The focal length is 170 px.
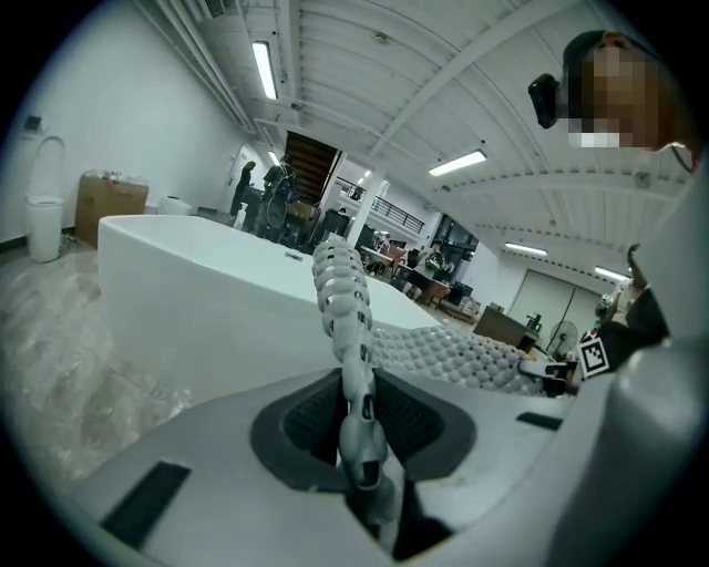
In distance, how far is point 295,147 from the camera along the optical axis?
328.6cm

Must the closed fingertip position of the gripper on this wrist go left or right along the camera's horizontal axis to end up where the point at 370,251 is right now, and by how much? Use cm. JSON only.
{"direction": "right", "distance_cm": 31.0}

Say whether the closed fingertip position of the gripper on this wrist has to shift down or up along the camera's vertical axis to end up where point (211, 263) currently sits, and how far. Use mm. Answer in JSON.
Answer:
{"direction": "up", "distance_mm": 110}

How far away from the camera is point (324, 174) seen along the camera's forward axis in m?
3.921

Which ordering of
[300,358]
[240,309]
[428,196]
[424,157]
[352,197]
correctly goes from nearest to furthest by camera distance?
[240,309], [300,358], [424,157], [428,196], [352,197]

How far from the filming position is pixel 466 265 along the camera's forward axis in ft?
16.971

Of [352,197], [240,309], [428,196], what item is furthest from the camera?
[352,197]

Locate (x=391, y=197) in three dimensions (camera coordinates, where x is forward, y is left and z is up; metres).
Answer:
(6.026, -1.370, 3.374)

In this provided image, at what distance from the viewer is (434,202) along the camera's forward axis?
150.21 inches

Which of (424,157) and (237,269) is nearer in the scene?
(237,269)

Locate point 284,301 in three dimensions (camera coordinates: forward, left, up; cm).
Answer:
(40.4, 18.4, -4.5)

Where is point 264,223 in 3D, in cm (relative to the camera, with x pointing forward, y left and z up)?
(241.3, 148.6, 98.4)

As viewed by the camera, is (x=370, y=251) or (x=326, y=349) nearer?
(x=326, y=349)

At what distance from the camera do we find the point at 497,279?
4528 millimetres

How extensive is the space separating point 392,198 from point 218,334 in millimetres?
6881

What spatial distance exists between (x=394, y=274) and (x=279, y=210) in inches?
115.79

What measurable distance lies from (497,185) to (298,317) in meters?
3.533

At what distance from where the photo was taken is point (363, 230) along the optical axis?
384.0 centimetres

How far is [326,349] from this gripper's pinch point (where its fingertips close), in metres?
0.405

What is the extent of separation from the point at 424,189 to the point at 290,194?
10.337 feet

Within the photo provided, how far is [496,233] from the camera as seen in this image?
12.305ft

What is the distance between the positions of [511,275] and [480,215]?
7.624ft

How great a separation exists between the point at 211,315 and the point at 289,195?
2.598 m

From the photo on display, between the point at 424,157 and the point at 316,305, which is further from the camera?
the point at 424,157

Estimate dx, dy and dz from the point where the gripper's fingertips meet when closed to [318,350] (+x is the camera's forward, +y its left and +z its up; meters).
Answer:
(0.362, 0.121, -0.145)

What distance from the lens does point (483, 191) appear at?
7.843 feet

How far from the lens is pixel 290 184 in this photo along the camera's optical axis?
91.04 inches
